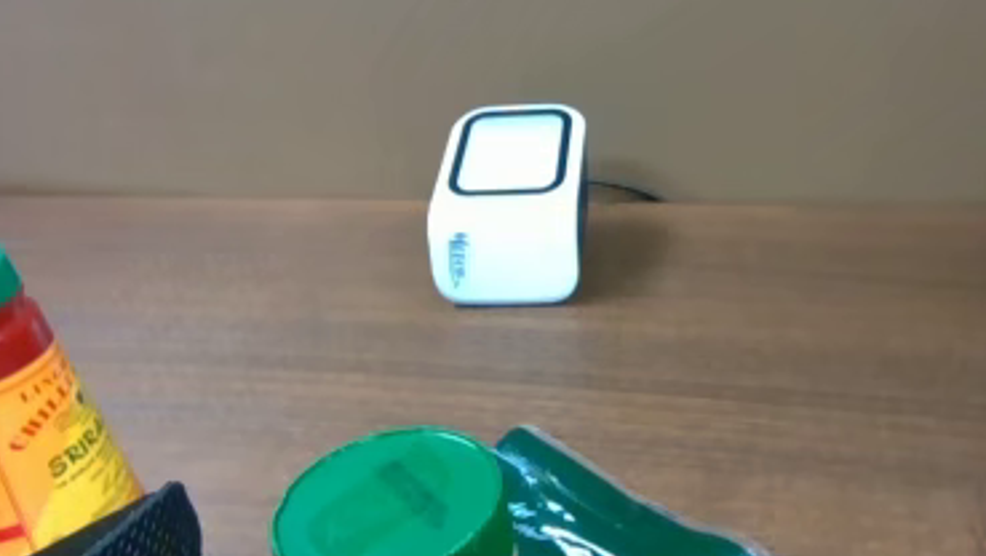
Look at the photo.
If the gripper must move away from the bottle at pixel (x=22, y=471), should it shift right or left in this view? Right
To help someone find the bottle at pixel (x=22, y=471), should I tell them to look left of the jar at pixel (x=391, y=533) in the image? Yes
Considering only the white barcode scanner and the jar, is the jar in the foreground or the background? The foreground
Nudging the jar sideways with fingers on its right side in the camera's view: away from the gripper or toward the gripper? Away from the gripper
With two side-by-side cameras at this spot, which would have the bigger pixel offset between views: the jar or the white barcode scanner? The jar
